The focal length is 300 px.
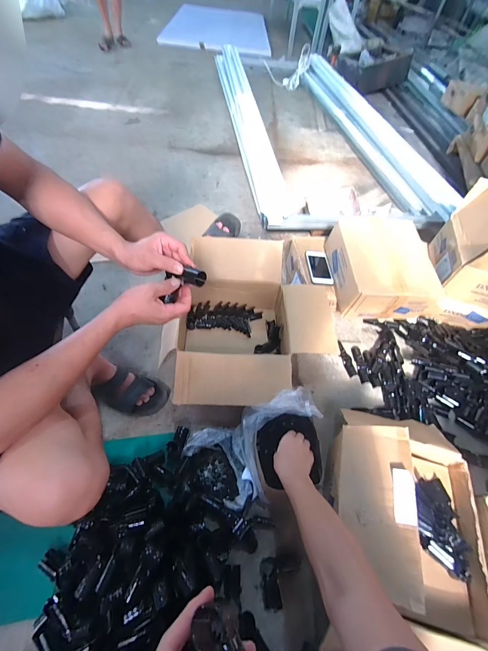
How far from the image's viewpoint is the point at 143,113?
207.3 centimetres

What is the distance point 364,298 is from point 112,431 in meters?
0.777

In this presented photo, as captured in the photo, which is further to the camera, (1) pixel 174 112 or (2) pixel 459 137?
(1) pixel 174 112

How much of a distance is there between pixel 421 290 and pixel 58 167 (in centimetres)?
183.6

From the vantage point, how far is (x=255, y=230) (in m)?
1.381

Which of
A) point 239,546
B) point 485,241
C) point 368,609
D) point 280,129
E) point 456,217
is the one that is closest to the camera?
point 368,609

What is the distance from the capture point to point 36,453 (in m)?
0.437

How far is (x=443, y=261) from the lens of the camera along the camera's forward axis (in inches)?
40.17

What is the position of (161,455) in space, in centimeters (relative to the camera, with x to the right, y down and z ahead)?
(-20.6, 32.2, 75.6)

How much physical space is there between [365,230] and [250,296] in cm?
43.1

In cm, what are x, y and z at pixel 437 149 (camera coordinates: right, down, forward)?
(126.0, -114.8, 198.1)

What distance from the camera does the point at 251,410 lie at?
0.757 m

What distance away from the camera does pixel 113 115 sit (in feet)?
6.456

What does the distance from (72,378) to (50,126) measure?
180.7 cm

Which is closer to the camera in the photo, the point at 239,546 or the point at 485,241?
the point at 239,546

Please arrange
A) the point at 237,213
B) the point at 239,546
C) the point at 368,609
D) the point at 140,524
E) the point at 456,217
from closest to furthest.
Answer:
the point at 368,609 < the point at 140,524 < the point at 239,546 < the point at 456,217 < the point at 237,213

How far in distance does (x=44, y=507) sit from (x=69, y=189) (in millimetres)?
552

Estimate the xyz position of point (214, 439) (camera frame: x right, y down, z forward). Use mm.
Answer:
(-73, 287, 762)

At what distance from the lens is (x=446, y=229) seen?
1.055m

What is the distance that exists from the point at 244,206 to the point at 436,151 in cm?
148.4

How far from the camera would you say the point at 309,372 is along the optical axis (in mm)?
957

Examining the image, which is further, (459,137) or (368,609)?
(459,137)

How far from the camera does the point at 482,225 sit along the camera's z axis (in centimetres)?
90.3
